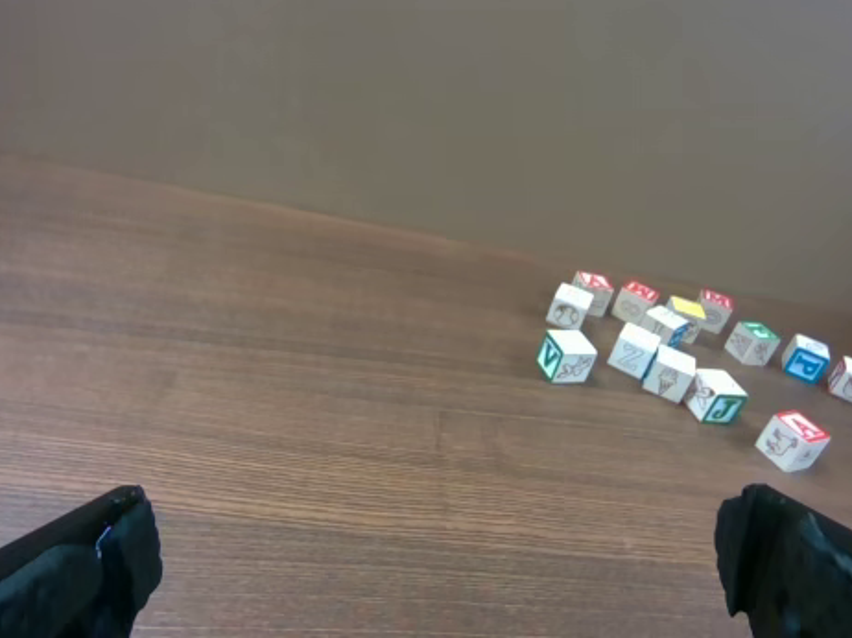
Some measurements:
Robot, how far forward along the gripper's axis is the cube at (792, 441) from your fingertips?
I'd say 265 millimeters.
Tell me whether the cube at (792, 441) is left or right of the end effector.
Going by the photo, right.
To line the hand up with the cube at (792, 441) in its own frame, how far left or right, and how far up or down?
Shift 243 millimeters to the right and 198 millimeters down.
